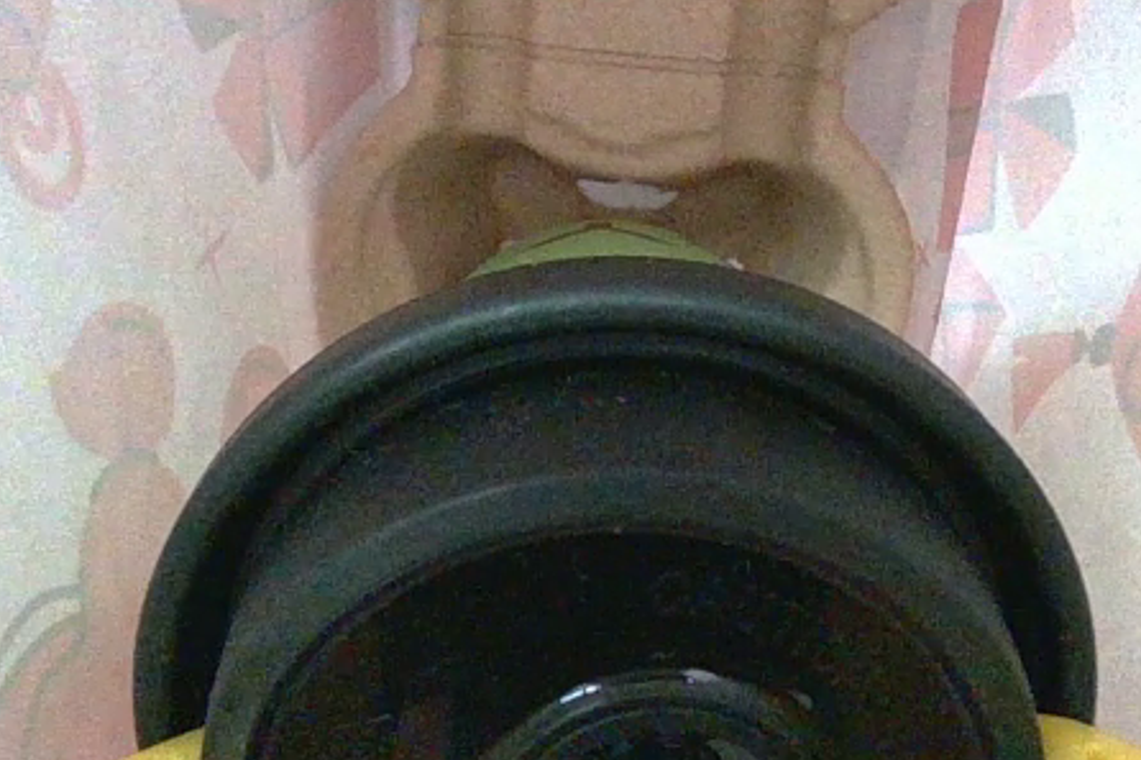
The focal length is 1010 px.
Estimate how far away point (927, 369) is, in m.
0.085
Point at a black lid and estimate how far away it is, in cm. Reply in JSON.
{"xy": [622, 615], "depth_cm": 7.4}
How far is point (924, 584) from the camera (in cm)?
7.3
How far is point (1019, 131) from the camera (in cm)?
14.7
